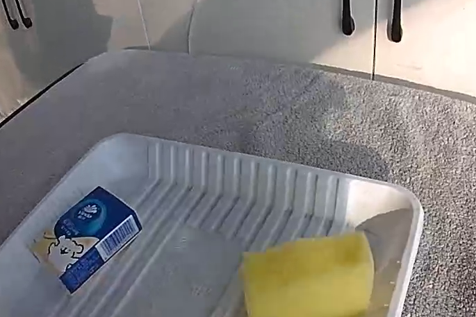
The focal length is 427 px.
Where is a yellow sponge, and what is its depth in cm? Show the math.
Position in the image: (308, 284)
Endpoints: (243, 298), (374, 277)
Apparent size = √((374 - 243)² + (298 - 277)²) = 133 px
Actual size ≈ 6.4 cm
Depth = focal length · actual size / apparent size = 427 · 6.4 / 133 = 20.5 cm
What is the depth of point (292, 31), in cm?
53.4
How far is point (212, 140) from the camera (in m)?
0.386
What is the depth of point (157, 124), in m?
0.411
